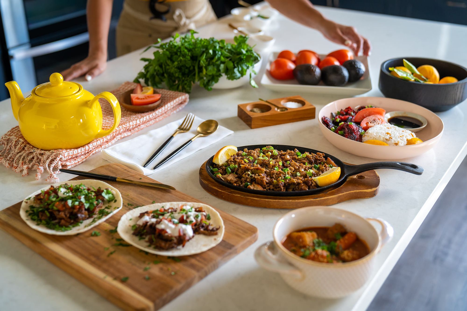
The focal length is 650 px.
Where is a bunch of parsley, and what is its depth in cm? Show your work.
Pixel: (197, 62)
Edges: (138, 73), (258, 55)
Size in the image = sqrt((258 - 138)^2 + (73 - 55)^2) = 121 px
Real size: about 27.5 cm
Distance = focal length * real size / size in the image = 650 * 27.5 / 121 = 147.7 cm
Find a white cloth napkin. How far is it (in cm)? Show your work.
Pixel: (154, 140)
Edges: (104, 158), (232, 131)
Size in the image = sqrt((232 - 104)^2 + (158 - 131)^2) = 131 px
Real size: about 25.5 cm
Distance = focal length * real size / size in the image = 650 * 25.5 / 131 = 126.5 cm
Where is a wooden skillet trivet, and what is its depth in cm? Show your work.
Pixel: (325, 197)
Edges: (207, 192), (377, 192)
Size in the image = 377 - 207 = 170 px
Real size: about 29.0 cm
Distance = focal length * real size / size in the image = 650 * 29.0 / 170 = 110.9 cm
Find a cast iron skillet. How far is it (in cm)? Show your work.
Pixel: (338, 162)
Edges: (209, 175), (422, 168)
Size in the image = sqrt((422 - 209)^2 + (175 - 168)^2) = 213 px
Real size: about 37.6 cm
Distance = focal length * real size / size in the image = 650 * 37.6 / 213 = 114.7 cm
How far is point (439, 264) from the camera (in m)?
1.896
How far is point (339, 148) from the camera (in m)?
1.275
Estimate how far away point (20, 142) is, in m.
1.219
